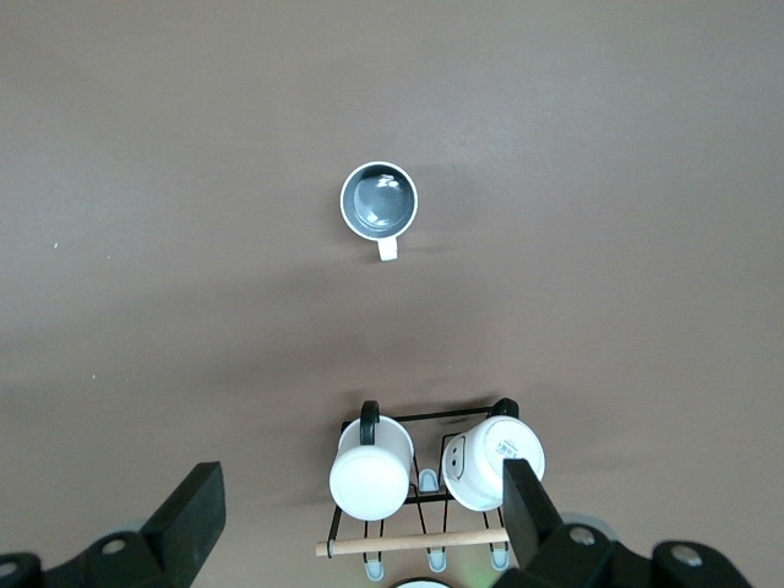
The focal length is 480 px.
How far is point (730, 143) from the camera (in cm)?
56.2
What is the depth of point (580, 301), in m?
0.610
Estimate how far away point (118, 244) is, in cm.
61.7
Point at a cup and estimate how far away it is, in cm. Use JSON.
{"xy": [380, 199], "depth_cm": 56.0}
